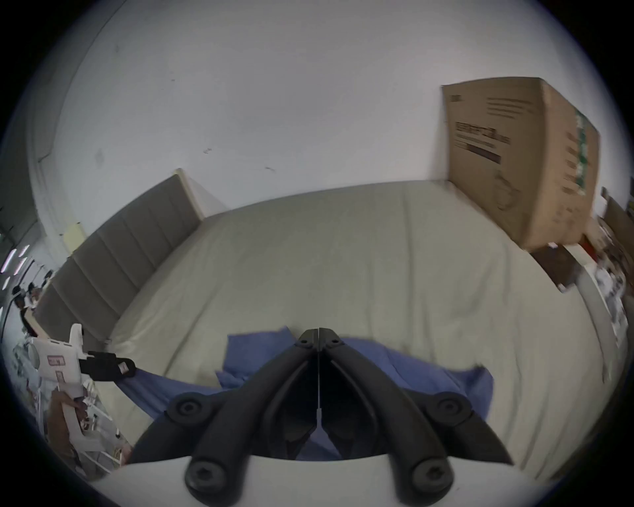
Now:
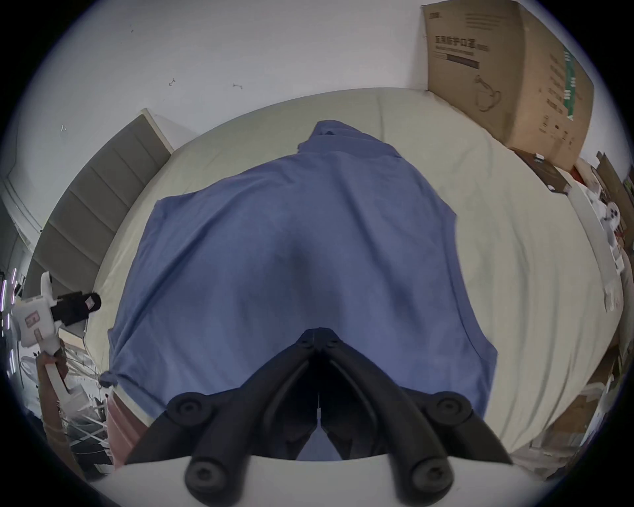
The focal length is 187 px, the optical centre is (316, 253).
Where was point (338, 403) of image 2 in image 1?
on the gripper
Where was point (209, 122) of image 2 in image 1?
[240, 199]
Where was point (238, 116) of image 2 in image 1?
[268, 198]
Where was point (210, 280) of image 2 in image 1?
hidden
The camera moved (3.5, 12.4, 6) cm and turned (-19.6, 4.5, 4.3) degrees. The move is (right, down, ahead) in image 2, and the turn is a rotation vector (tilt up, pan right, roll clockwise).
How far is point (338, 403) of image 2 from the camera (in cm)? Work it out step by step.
In image 1: it moves with the camera, so can't triangulate
Depth by eye ≈ 7.0 cm
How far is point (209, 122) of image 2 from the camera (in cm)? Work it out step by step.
In image 1: (240, 199)
Lens distortion: too large to triangulate
Depth by eye ≈ 76.1 cm
